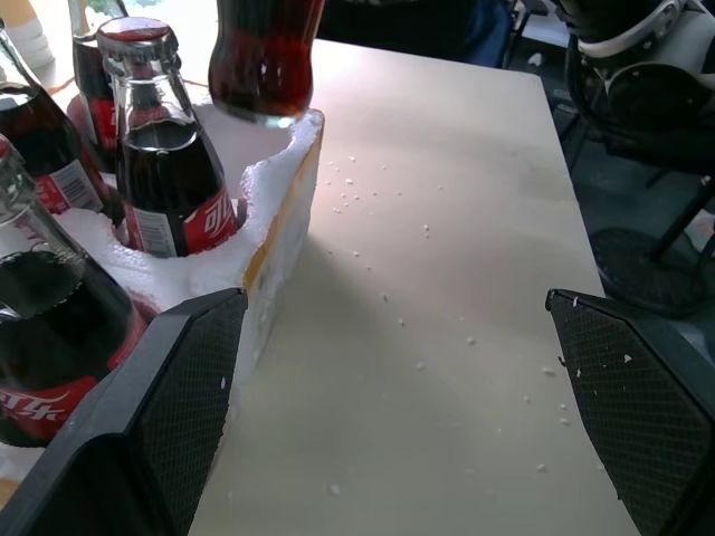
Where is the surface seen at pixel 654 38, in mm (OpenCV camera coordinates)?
(181, -143, 266)

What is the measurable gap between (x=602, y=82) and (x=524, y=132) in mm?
235

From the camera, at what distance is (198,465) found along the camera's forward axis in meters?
0.074

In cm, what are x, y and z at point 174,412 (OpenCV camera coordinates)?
(-2.8, 2.1, 6.6)

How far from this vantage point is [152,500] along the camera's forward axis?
6.2cm

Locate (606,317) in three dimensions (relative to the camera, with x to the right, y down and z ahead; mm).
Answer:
(45, 8, 80)

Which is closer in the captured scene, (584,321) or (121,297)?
(584,321)

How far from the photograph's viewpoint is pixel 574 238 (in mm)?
392

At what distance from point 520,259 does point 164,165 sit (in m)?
0.281

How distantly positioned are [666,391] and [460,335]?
239mm

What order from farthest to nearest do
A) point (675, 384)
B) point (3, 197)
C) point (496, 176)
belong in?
1. point (496, 176)
2. point (3, 197)
3. point (675, 384)

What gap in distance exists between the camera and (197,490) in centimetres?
7.3

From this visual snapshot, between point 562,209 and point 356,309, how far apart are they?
0.802 ft

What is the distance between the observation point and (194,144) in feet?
0.612

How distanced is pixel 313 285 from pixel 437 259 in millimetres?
102

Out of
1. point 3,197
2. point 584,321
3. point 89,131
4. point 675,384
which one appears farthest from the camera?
point 89,131

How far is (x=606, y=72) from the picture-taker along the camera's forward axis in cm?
29.0

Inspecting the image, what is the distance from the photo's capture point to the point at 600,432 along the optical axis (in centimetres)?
8.1

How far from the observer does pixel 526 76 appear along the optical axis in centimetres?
66.8

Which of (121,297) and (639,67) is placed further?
(639,67)

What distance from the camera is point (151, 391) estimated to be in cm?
6.1

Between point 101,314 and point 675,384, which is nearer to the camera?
point 675,384

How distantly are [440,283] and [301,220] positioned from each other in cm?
11.4
